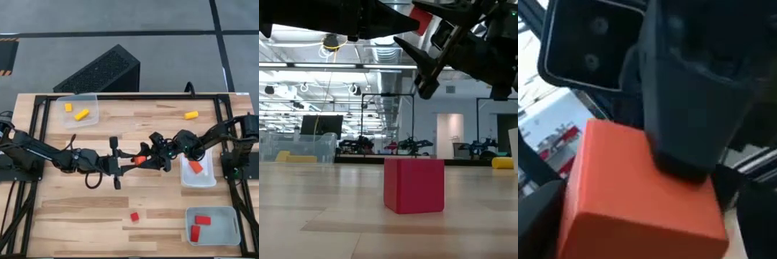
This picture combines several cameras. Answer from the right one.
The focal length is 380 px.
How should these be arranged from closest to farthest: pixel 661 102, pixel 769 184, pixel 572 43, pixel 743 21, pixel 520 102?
pixel 661 102
pixel 743 21
pixel 572 43
pixel 769 184
pixel 520 102

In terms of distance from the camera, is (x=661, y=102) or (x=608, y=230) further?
(x=661, y=102)

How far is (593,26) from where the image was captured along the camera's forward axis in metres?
0.17

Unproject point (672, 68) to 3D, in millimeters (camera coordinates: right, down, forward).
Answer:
(7, -17, 108)

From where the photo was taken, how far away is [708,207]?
0.08m

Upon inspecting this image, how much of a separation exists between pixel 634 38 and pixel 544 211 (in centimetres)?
11.7

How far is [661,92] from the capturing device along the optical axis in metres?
0.10

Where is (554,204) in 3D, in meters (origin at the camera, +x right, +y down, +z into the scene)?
(-0.023, 0.018, 0.090)

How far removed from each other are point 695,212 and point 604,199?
2.0cm

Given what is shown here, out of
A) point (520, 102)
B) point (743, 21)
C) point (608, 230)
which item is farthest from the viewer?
point (520, 102)

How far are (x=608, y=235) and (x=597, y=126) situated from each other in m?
0.03

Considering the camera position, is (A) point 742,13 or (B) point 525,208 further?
(A) point 742,13

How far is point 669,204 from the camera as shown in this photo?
0.259ft

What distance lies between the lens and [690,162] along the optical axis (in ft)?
0.28

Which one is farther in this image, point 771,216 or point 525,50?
point 525,50

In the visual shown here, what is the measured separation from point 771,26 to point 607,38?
8.0 cm

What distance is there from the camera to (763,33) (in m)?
0.13

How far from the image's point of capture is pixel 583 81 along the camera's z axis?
18.7 centimetres

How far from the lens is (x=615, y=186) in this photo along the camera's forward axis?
0.250 feet

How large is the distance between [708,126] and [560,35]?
0.360ft

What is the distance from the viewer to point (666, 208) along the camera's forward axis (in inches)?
3.05

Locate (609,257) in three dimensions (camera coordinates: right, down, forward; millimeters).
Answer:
(-8, 26, 76)

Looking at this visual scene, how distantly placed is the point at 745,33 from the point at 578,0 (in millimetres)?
81
